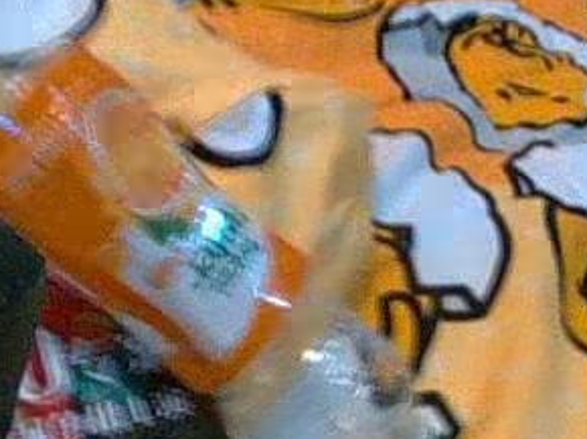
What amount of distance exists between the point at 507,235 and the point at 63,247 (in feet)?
0.732

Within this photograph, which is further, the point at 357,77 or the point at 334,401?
the point at 357,77

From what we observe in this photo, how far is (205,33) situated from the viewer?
37.5cm

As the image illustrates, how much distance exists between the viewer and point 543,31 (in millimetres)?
563

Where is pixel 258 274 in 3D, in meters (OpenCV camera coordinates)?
(-0.010, 0.015, 0.222)

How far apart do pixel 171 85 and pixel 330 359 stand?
12.4 centimetres

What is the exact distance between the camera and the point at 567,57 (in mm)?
541

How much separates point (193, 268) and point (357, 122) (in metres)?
0.130

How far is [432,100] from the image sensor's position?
454mm

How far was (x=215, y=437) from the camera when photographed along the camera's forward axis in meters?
0.242

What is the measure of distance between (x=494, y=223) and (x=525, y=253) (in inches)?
0.79

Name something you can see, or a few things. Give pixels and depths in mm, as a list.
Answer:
- orange-labelled bottle [189,280]: 213 mm

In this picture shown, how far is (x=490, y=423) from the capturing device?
0.289 meters

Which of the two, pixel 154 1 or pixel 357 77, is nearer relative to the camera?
pixel 154 1

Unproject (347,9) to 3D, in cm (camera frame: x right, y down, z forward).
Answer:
(3.3, -13.1, 50.7)

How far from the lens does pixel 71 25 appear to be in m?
0.341

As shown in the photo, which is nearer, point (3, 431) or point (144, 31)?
point (3, 431)

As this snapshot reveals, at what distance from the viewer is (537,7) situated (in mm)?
595
